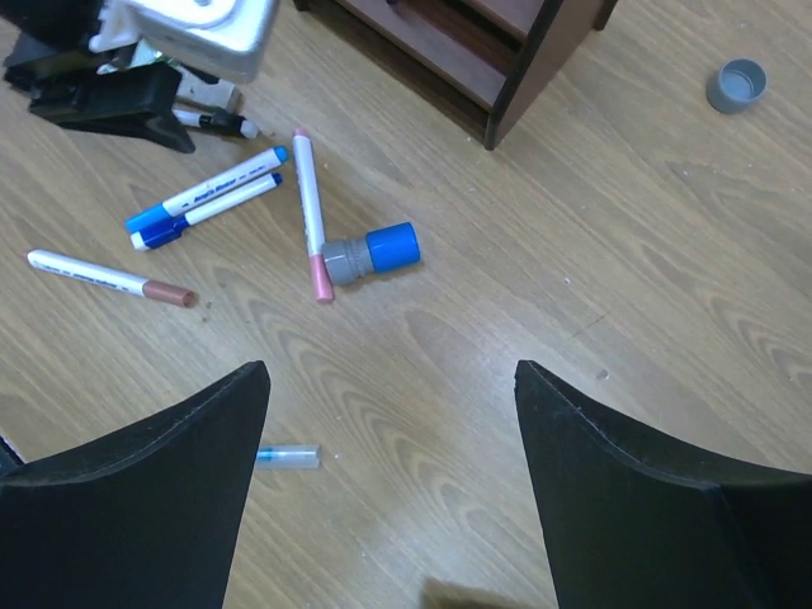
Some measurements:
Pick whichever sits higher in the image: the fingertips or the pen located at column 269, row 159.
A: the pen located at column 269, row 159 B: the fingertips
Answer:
A
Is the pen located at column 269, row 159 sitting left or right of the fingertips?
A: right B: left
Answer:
B
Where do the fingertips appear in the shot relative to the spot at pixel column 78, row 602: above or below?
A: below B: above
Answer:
B
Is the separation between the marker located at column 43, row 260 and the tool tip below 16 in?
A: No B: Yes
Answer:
B
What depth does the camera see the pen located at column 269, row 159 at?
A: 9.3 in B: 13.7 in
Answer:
B
